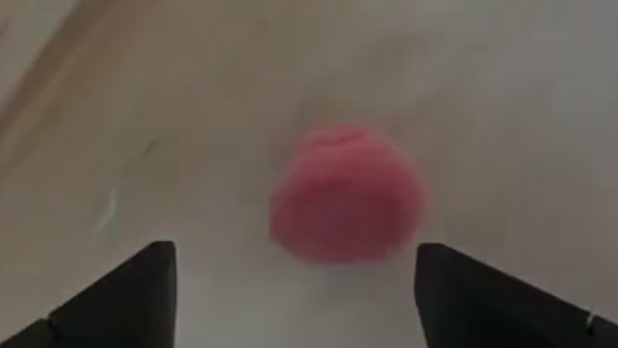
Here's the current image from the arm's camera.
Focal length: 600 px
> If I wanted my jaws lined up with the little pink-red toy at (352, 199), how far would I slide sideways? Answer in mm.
11 millimetres right
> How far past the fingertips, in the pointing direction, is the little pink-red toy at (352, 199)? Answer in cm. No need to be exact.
1 centimetre
